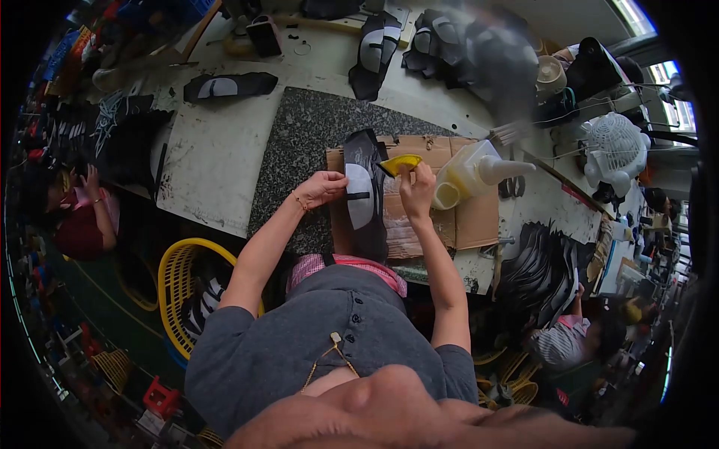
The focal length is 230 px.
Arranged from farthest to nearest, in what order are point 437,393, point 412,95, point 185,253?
1. point 185,253
2. point 412,95
3. point 437,393

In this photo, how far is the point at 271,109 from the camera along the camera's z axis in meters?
0.510

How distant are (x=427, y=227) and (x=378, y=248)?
0.530 feet

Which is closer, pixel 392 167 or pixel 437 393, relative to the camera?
pixel 437 393

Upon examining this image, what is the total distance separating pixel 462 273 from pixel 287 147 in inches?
23.77

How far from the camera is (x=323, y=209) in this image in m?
0.565

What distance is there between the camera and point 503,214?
598 mm

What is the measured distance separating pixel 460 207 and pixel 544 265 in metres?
0.342

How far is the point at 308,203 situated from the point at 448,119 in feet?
1.460

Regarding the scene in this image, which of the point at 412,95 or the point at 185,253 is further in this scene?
the point at 185,253

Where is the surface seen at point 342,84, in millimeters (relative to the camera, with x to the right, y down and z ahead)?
(-28, -355, 520)

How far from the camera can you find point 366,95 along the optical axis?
0.515 meters

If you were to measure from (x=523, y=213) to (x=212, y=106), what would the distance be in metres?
1.000

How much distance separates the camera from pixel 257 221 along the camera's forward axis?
21.67 inches

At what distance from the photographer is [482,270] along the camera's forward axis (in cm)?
62.4

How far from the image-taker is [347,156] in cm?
51.0

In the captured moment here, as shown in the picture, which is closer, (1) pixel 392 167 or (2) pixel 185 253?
(1) pixel 392 167

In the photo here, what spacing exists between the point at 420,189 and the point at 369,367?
0.330 meters

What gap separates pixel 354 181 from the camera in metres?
0.491

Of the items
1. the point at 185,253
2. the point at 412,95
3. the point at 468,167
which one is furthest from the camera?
the point at 185,253

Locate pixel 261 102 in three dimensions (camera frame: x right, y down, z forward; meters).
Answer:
(-0.239, -0.308, 0.502)

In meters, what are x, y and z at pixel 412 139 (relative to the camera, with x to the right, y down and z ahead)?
(0.148, -0.207, 0.542)

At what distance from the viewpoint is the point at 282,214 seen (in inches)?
16.68
